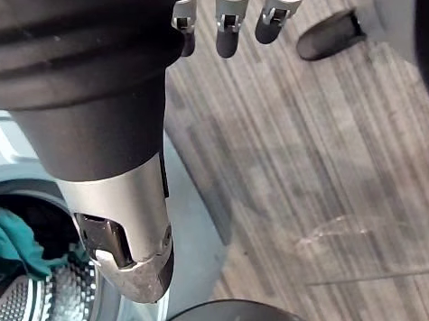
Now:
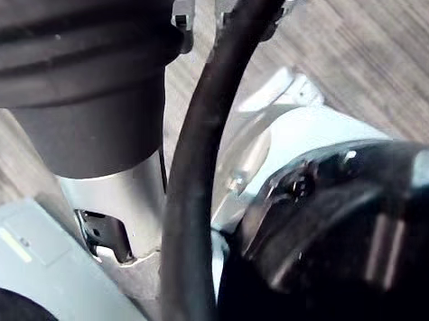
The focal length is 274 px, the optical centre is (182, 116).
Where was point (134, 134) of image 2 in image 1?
on the gripper
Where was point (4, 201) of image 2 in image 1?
hidden
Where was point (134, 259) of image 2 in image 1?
on the gripper
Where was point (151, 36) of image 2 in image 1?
on the gripper
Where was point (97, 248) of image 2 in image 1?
on the gripper
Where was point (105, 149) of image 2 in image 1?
on the gripper
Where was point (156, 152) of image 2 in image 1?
on the gripper
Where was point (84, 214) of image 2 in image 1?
on the gripper
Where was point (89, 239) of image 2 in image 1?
on the gripper
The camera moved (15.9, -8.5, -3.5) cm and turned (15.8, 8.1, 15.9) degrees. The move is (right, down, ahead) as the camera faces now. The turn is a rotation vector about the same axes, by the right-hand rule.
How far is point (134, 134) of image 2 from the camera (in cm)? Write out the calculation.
In image 1: it moves with the camera, so can't triangulate
Depth by eye ≈ 6.3 cm
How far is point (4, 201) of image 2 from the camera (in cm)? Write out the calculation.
In image 1: hidden, so can't triangulate
Depth by eye ≈ 73.7 cm
